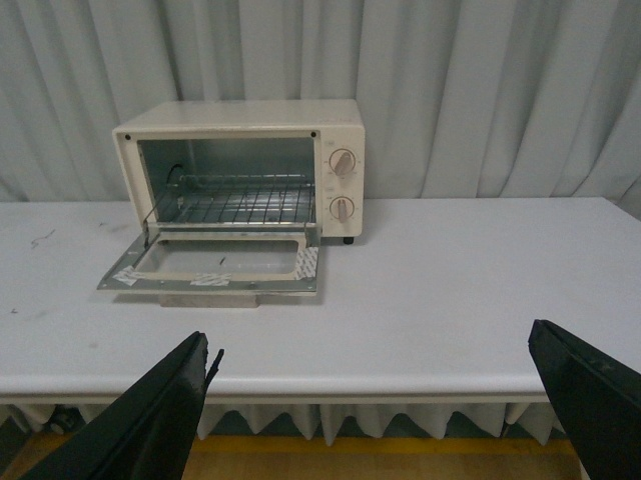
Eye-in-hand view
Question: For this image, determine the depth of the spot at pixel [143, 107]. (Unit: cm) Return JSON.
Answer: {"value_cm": 70.9}

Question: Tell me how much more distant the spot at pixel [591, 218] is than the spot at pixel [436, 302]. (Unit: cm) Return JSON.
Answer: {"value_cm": 24.4}

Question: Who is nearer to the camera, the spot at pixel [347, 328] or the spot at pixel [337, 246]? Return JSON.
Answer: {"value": "spot at pixel [347, 328]"}

